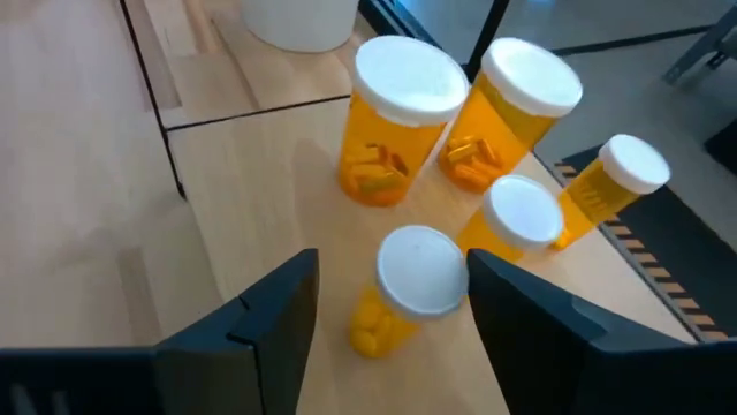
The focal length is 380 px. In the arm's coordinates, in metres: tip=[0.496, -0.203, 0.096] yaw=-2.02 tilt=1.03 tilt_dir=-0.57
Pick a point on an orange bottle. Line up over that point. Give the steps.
Orange bottle: pixel (402, 287)
Going straight down, the gripper lands at: (403, 274)
Error right in the image: about -0.004 m
Error up in the image: about -0.010 m
Image right, in the arm's axes = (cos(yaw), sin(yaw)) = (cos(-2.02), sin(-2.02)) = (-0.434, -0.901)
Image up, in the arm's axes = (-sin(yaw), cos(yaw)) = (0.901, -0.434)
Move = error right * image right + error up * image up = -0.004 * (-0.434, -0.901) + (-0.010) * (0.901, -0.434) = (-0.007, 0.008) m
Target = tip + move = (0.496, -0.203) + (-0.007, 0.008) = (0.489, -0.195) m
Length of the move = sqrt((-0.007)^2 + 0.008^2) = 0.011 m
Already lined up (within 0.02 m)? 0.011 < 0.02, so yes
